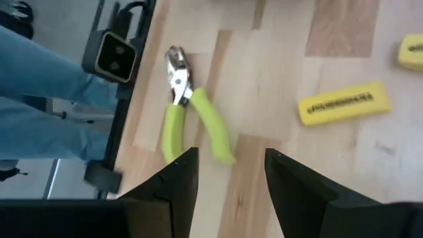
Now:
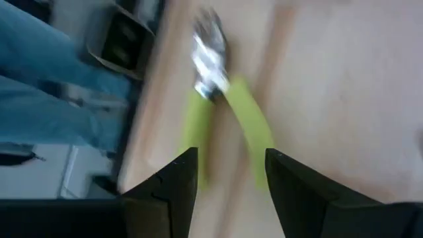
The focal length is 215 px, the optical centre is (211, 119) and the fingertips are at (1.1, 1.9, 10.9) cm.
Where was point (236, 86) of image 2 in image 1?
[197, 94]
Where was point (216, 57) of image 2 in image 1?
[182, 75]
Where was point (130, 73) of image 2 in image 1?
[124, 81]
